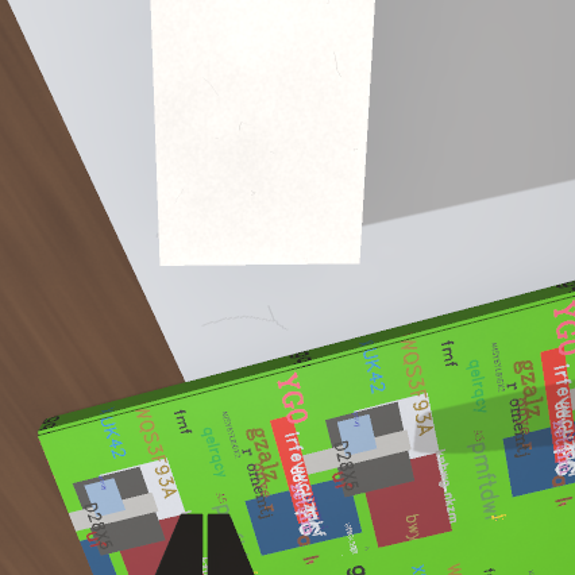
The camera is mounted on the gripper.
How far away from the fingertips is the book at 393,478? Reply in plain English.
It measures 6.2 cm.

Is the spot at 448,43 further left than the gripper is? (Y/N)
N

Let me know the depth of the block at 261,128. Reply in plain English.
The depth is 11.9 cm.

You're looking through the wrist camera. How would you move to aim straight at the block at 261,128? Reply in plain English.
Shift it 1.1 cm to the right and 9.3 cm up.

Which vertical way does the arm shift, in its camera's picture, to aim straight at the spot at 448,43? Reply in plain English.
Nudge it up.

